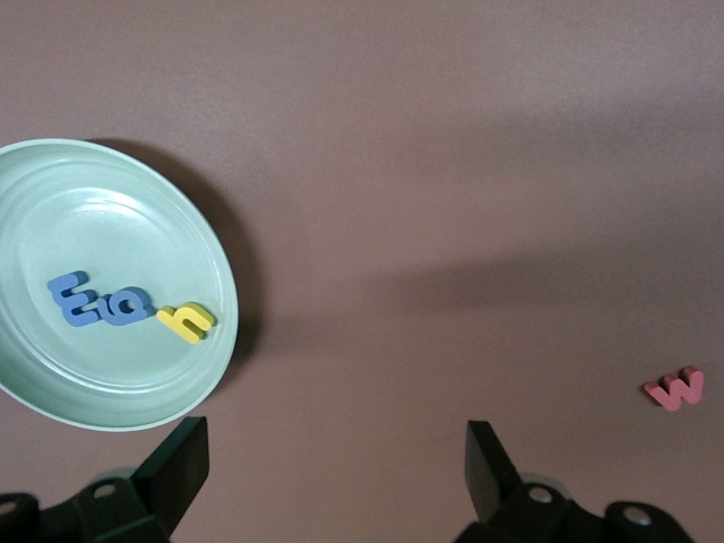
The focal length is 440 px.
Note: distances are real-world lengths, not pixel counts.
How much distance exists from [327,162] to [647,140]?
0.19 meters

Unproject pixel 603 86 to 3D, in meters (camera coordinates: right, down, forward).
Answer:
(0.139, -0.111, 0.254)

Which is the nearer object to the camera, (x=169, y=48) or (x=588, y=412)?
(x=169, y=48)

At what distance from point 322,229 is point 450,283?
92 mm

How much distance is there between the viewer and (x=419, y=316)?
30.1 cm

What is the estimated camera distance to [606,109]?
0.26 metres

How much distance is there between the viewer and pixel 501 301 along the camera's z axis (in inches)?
11.64

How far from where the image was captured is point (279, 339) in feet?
1.02

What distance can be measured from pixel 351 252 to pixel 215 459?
7.93 inches

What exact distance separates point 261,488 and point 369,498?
8.7cm

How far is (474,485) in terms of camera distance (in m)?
0.14

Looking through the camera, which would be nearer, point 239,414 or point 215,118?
point 215,118

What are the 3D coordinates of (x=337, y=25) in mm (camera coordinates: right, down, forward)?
(-16, -145, 251)

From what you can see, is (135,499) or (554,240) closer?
(135,499)

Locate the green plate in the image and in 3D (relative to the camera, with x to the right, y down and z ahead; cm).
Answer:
(68, 396), at (-21.6, 8.7, 31.6)

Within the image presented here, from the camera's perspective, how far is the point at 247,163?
276 millimetres

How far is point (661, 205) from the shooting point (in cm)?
27.3

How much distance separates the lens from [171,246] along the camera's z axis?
289 millimetres
